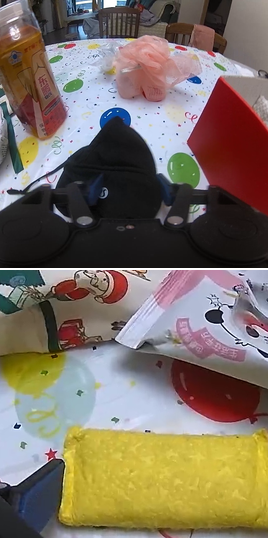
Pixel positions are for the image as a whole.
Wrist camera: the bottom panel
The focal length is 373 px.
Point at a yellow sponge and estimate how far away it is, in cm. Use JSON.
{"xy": [168, 482], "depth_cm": 13.5}
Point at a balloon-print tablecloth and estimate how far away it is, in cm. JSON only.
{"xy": [95, 392], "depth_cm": 18.1}
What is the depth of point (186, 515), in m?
0.13
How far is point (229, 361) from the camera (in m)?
0.15
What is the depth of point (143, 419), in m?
0.17
